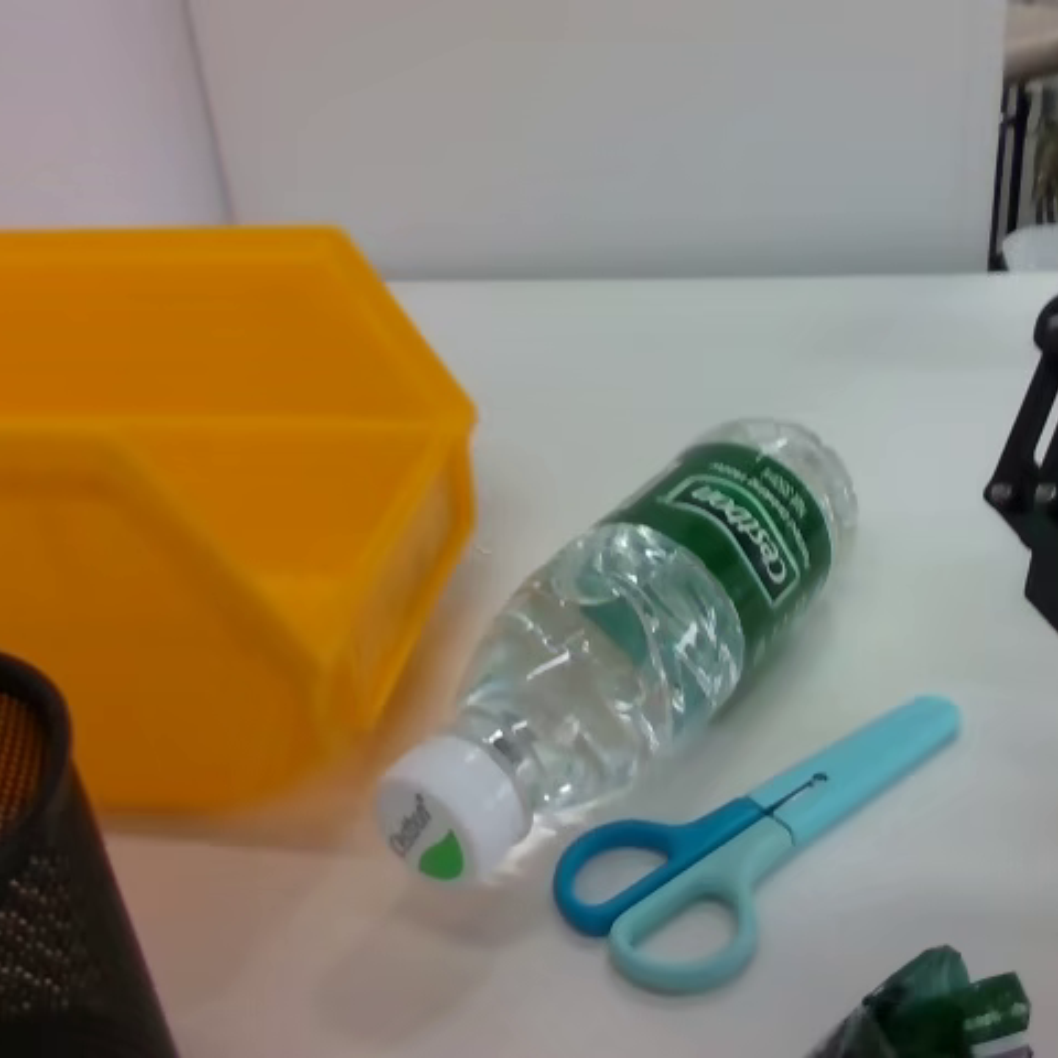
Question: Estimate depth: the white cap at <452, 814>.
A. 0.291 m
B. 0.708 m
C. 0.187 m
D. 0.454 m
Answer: A.

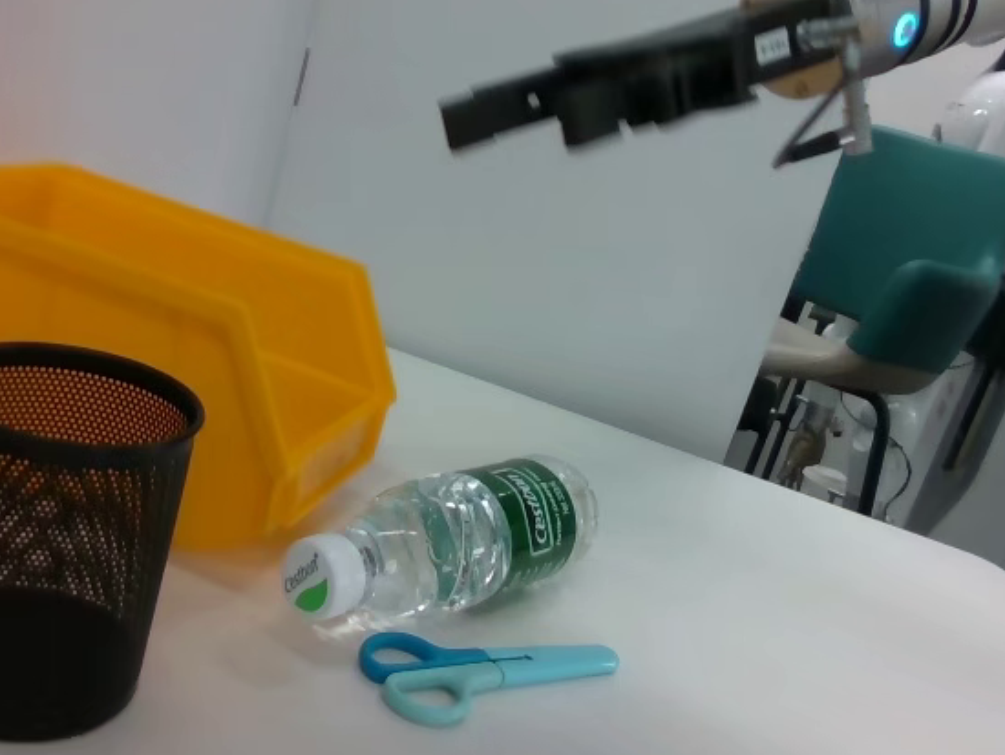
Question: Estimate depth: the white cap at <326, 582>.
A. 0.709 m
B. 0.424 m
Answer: B.

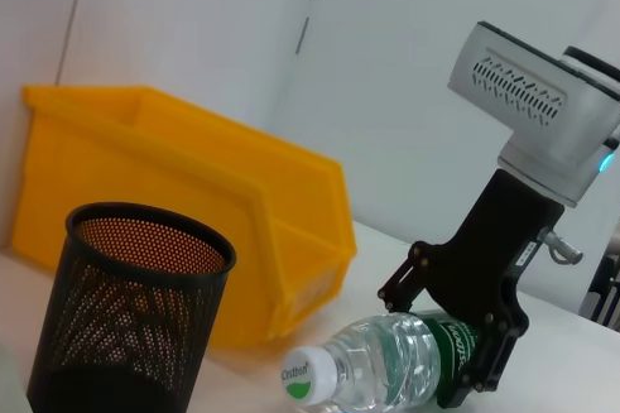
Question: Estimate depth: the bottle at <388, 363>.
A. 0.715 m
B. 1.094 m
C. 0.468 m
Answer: C.

